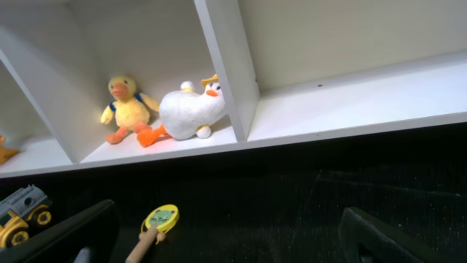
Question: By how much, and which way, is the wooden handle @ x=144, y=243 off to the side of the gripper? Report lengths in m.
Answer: 0.116 m left.

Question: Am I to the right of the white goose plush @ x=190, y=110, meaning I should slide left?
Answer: Yep.

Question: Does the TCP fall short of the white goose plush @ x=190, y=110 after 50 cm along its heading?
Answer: Nope.

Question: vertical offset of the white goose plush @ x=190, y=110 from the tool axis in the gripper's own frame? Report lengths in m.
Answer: 0.063 m down.

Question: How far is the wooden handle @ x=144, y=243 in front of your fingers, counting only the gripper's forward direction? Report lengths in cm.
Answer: About 12.9 cm.

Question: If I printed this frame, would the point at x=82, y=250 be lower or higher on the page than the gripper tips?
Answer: Lower.

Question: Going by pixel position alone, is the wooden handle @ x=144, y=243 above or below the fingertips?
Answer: Below.

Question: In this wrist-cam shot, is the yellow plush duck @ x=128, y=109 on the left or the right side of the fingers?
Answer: Left.

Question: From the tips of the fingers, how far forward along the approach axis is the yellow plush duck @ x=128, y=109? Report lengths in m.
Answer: About 0.350 m.

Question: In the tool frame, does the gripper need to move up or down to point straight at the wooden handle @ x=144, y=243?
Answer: Down.

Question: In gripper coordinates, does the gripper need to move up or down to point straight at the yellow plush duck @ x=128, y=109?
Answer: Down.

